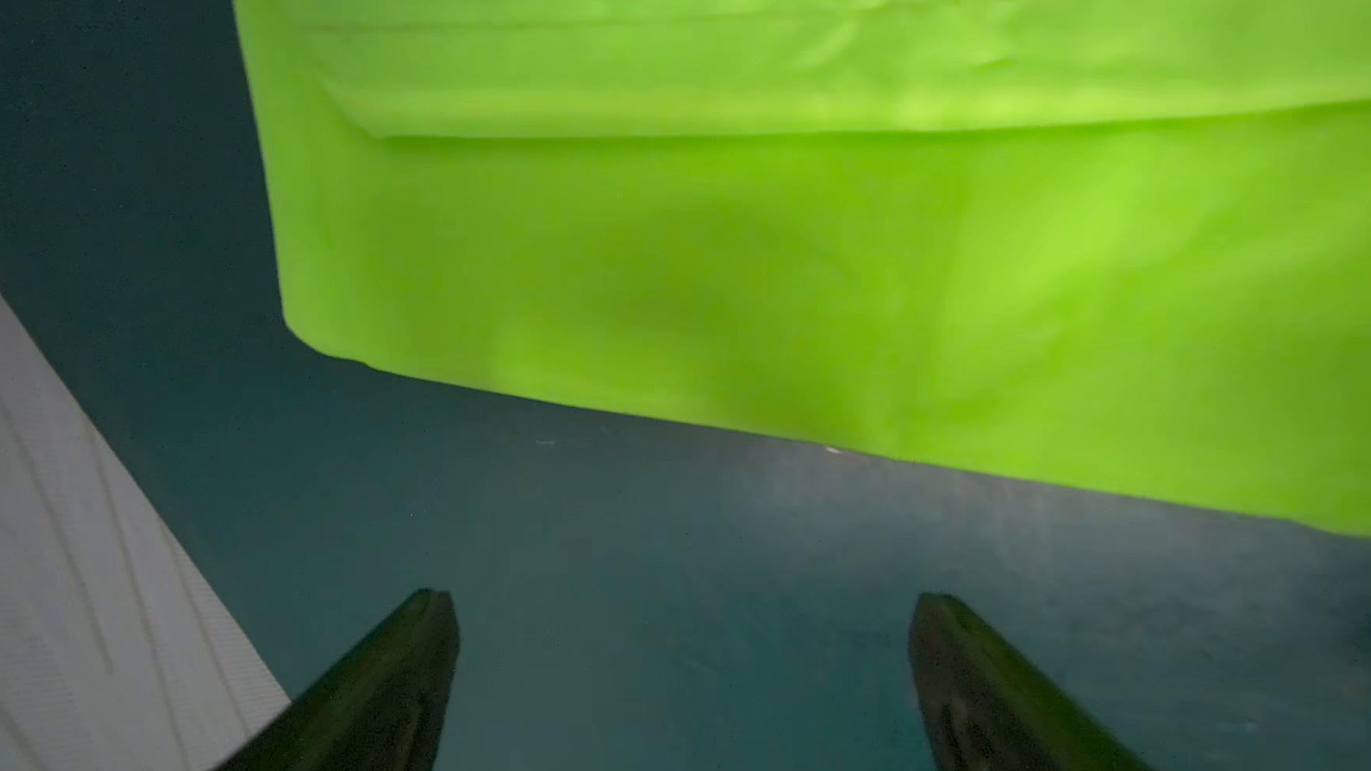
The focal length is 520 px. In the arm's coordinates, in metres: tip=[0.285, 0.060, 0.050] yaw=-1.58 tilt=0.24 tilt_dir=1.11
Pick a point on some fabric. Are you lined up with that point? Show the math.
Fabric: pixel (1001, 198)
Where the gripper would land: (721, 484)
Offset right in the picture: about 0.046 m
Offset up in the picture: about 0.069 m
Picture right, in the arm's axes = (cos(yaw), sin(yaw)) = (cos(-1.58), sin(-1.58)) = (-0.009, -1.000)
Picture up, in the arm's axes = (-sin(yaw), cos(yaw)) = (1.000, -0.009)
Move = offset right * picture right + offset up * picture up = 0.046 * (-0.009, -1.000) + 0.069 * (1.000, -0.009) = (0.069, -0.047) m
Target = tip + move = (0.285, 0.060) + (0.069, -0.047) = (0.354, 0.013) m
Distance to move = sqrt(0.069^2 + (-0.047)^2) = 0.083 m
Lined up (within 0.02 m)? 0.083 >= 0.02, so no
